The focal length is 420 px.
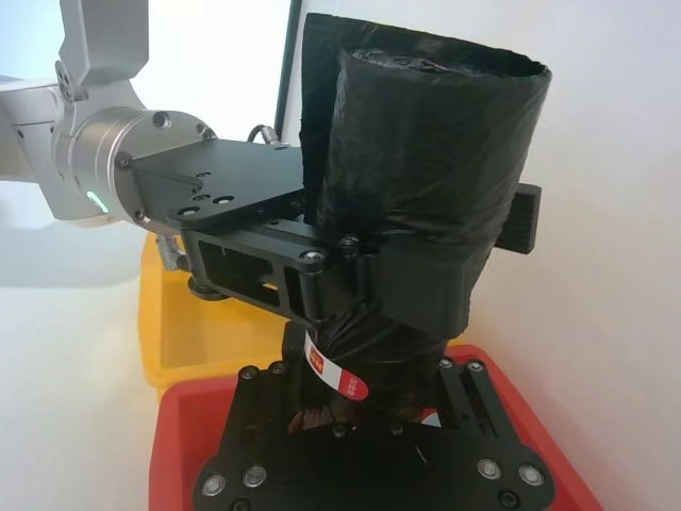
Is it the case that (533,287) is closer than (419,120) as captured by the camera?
No

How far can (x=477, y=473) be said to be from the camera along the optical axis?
0.327 ft

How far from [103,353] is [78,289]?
8.4 cm

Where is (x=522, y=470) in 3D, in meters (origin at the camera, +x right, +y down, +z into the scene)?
(0.044, 0.052, 0.100)

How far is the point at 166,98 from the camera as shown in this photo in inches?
28.34

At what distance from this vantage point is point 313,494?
0.313ft

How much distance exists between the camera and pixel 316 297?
0.097m

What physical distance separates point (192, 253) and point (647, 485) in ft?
0.978

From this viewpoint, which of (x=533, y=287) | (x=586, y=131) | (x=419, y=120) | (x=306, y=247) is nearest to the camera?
(x=419, y=120)

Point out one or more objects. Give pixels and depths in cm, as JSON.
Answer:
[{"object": "garbage bag", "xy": [426, 181], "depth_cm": 8.4}]

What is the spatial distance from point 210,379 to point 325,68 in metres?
0.220

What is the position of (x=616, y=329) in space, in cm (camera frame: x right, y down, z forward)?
(17.6, 4.8, 26.6)

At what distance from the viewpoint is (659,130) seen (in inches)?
9.39

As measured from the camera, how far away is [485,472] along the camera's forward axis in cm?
10.0

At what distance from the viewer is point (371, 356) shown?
0.116m

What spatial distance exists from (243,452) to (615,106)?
28.9 cm

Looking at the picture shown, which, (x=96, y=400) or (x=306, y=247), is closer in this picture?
(x=306, y=247)

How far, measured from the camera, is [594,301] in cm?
28.0
